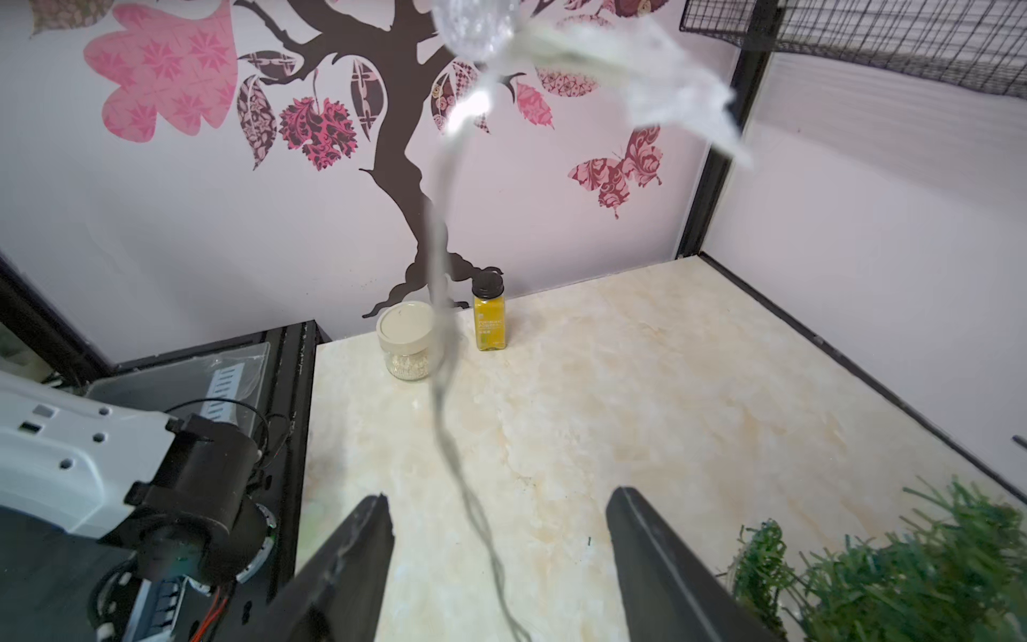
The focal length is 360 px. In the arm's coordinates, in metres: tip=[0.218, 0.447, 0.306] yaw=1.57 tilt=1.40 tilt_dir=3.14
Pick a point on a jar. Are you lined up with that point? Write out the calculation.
Jar: at (405, 339)
Spot straight below the gripper: below the picture
Error right in the picture ≈ -0.127 m
Error up in the picture ≈ 0.308 m
Picture right, in the arm's axes = (cos(yaw), sin(yaw)) = (cos(1.57), sin(1.57)) = (0.001, 1.000)
Picture up, in the arm's axes = (-sin(yaw), cos(yaw)) = (-1.000, 0.001)
Move = error right × picture right + error up × picture up = -0.127 × (0.001, 1.000) + 0.308 × (-1.000, 0.001) = (-0.308, -0.127) m
Target = tip + move = (0.218, 0.447) + (-0.308, -0.127) = (-0.090, 0.320) m
Length of the move = √((-0.308)² + (-0.127)²) = 0.333 m
Lined up (within 0.02 m)? 0.333 ≥ 0.02, so no
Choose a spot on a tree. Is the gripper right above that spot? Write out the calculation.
Tree: at (916, 571)
Spot straight below the gripper: below the picture
Error right in the picture ≈ 0.177 m
Error up in the picture ≈ 0.016 m
Picture right, in the arm's axes = (cos(yaw), sin(yaw)) = (cos(1.57), sin(1.57)) = (0.001, 1.000)
Picture up, in the arm's axes = (-sin(yaw), cos(yaw)) = (-1.000, 0.001)
Move = error right × picture right + error up × picture up = 0.177 × (0.001, 1.000) + 0.016 × (-1.000, 0.001) = (-0.016, 0.177) m
Target = tip + move = (0.218, 0.447) + (-0.016, 0.177) = (0.202, 0.624) m
Length of the move = √((-0.016)² + 0.177²) = 0.178 m
Lined up (within 0.02 m)? 0.178 ≥ 0.02, so no
